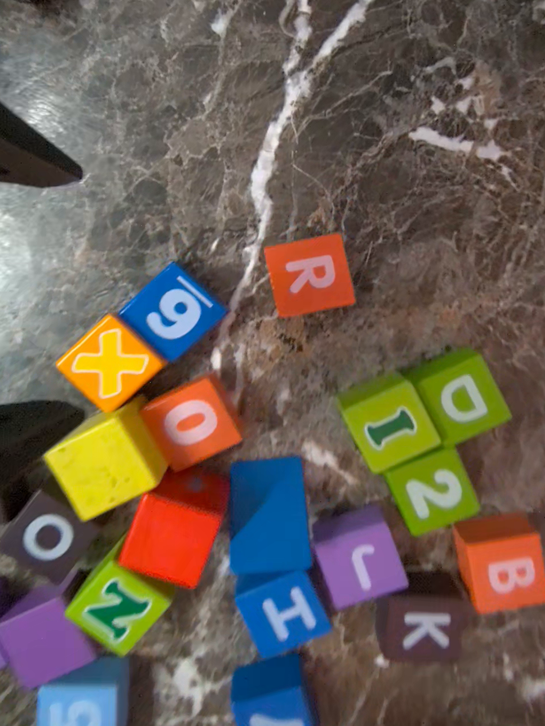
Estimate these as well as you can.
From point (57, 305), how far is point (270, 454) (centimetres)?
10.9 cm
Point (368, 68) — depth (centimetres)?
14.5 cm
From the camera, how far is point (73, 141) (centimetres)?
15.2 cm
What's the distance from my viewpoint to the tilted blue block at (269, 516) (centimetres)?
17.0 cm
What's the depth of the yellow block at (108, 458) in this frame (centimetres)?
15.1 cm
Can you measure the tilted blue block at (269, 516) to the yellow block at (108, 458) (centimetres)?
6.3 cm
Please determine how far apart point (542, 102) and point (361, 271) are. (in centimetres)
10.5 cm
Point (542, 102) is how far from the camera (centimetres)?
14.8 cm
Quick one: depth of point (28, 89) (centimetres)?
14.7 cm
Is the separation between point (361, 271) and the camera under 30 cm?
Yes
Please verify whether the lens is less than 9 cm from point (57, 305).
No
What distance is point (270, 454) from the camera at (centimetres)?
18.2 cm
